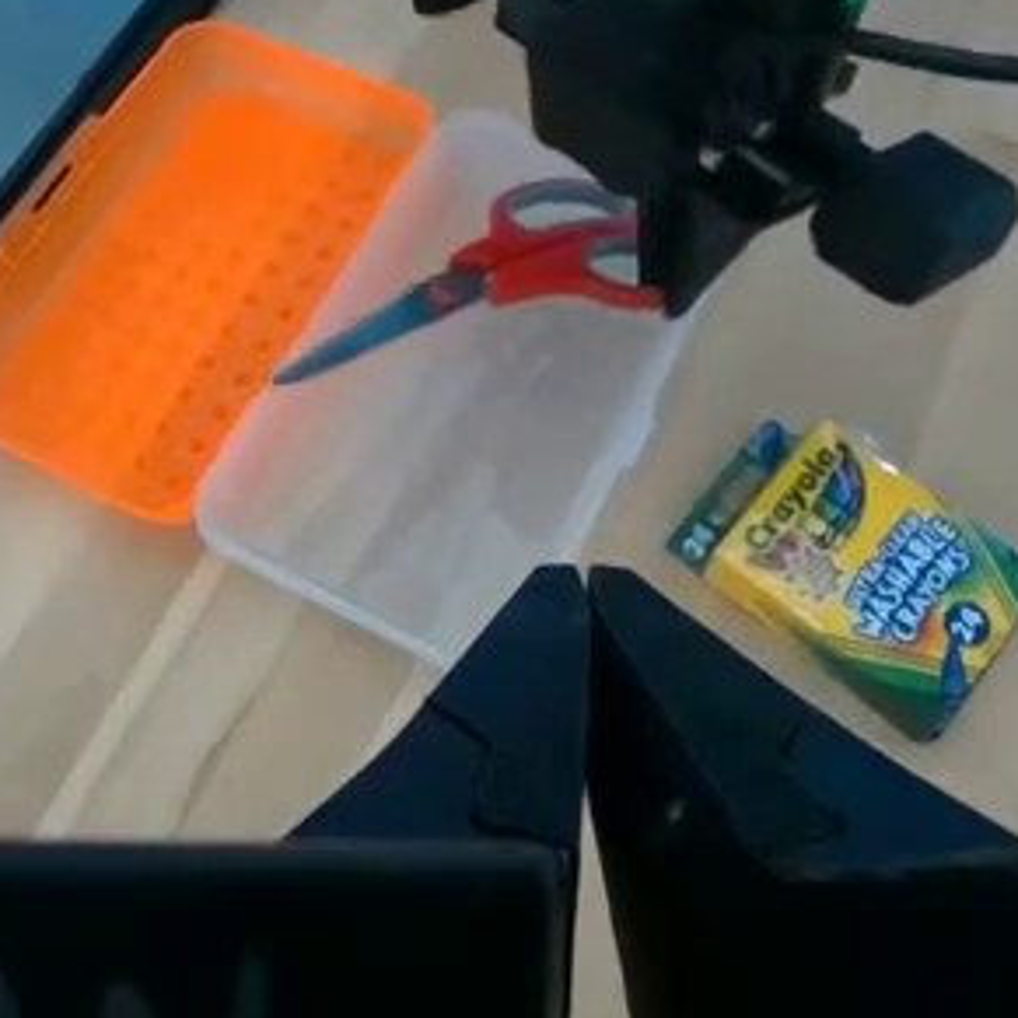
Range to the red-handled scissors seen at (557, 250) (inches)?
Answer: 17
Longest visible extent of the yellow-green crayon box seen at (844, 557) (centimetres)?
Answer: 12
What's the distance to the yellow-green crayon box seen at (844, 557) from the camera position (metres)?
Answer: 0.40
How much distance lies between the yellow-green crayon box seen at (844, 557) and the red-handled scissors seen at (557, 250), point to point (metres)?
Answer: 0.15
